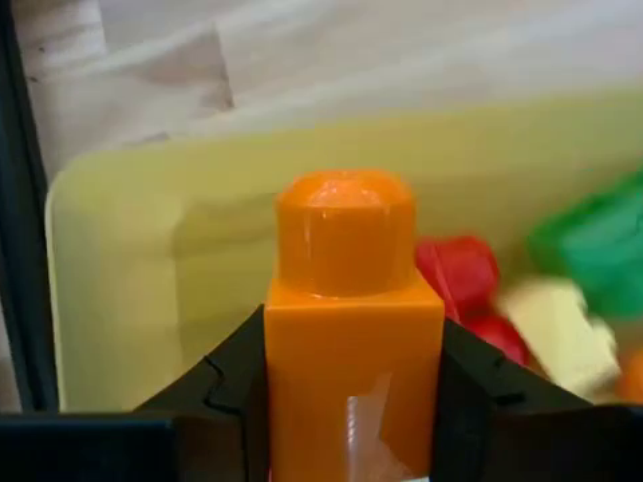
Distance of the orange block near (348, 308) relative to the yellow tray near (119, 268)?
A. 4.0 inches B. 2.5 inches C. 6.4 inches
C.
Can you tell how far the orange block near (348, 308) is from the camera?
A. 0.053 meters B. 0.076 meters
B.
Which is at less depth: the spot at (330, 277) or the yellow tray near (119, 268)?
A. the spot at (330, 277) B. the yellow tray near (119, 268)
A.
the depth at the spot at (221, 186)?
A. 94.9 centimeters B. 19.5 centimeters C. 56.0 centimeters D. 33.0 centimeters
B.
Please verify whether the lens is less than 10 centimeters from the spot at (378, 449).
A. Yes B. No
A.
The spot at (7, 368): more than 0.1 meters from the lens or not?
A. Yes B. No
A.
